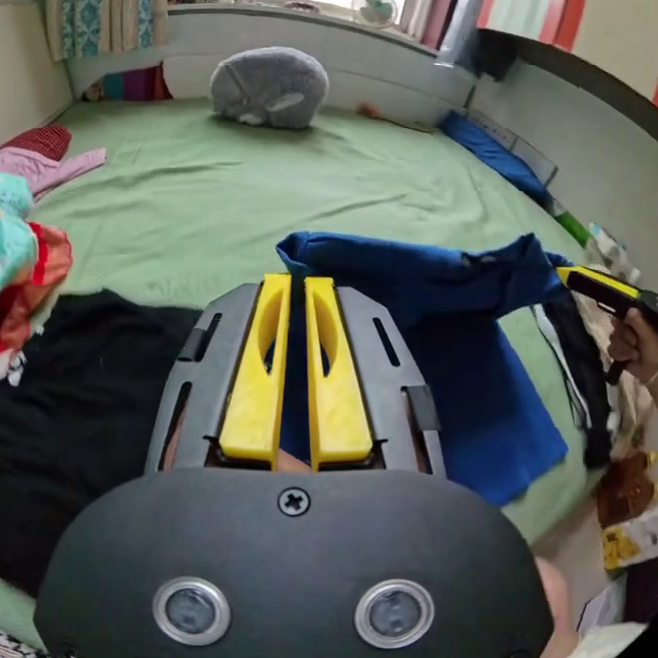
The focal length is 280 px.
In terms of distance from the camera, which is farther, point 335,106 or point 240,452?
point 335,106

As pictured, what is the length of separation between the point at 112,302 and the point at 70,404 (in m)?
0.163

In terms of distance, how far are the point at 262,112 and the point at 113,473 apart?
1.219 meters

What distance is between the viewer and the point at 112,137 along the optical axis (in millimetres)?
662

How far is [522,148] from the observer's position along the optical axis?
124.9 cm

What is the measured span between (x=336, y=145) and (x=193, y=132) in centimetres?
56.9

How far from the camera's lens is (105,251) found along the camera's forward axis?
0.422 metres

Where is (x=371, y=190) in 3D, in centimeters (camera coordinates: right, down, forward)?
(14.0, -41.9, 77.4)

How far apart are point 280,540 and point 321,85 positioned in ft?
4.100

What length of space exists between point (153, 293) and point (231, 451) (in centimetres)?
44.0

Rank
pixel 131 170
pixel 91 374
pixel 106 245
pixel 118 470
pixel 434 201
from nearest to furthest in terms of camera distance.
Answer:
1. pixel 118 470
2. pixel 91 374
3. pixel 106 245
4. pixel 131 170
5. pixel 434 201

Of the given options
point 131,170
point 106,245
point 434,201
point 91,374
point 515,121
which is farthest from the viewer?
point 515,121

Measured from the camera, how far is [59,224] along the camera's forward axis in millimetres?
420

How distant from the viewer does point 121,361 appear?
12.22 inches

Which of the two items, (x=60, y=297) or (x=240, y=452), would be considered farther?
(x=60, y=297)

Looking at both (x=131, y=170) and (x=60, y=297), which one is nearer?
(x=60, y=297)

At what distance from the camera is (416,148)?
1.136 metres

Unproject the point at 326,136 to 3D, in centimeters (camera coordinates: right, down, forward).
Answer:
(0.7, -80.5, 98.2)

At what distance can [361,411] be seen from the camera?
7.7 centimetres

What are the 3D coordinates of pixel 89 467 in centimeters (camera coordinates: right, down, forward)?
(-25.7, 16.6, 21.2)

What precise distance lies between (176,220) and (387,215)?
53.1 centimetres

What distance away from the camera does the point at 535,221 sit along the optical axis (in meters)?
0.983

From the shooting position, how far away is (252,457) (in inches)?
2.60
